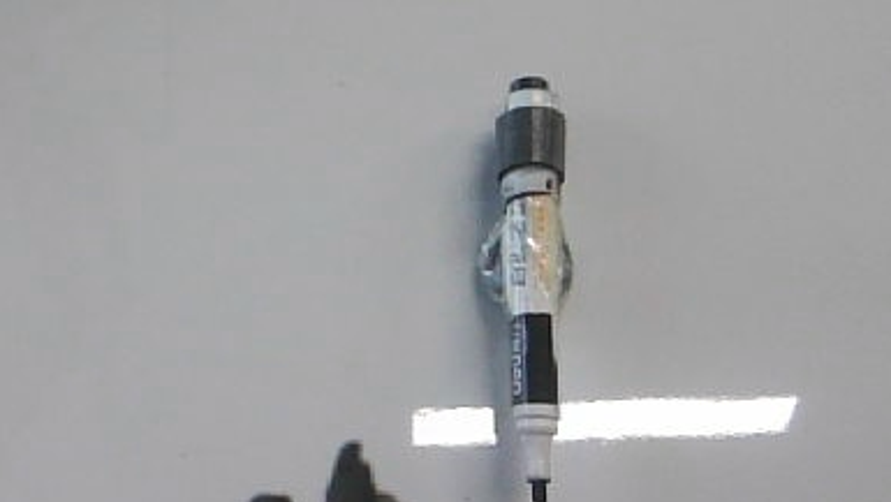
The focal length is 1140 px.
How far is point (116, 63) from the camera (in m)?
0.402
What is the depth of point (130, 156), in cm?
39.4
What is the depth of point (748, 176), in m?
0.389
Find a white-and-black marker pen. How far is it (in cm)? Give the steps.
Pixel: (535, 274)
Endpoints: (526, 77), (526, 480)
Size in the image = 480 − 77 = 403 px
True size ≈ 12.8 cm
Depth = focal length × true size / size in the image = 1140 × 12.8 / 403 = 36.2 cm
